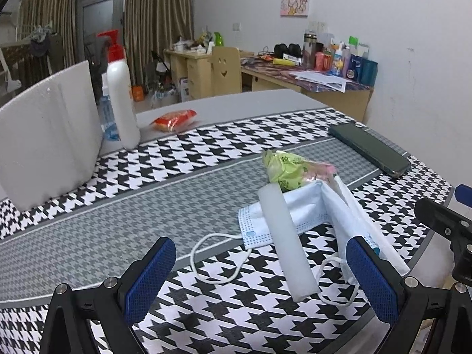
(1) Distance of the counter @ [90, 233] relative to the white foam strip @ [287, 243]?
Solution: 20.9 centimeters
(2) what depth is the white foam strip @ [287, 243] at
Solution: 16.9 centimeters
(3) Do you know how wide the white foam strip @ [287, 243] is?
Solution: 2.2 centimeters
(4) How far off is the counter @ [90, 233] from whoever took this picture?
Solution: 16.4 centimeters
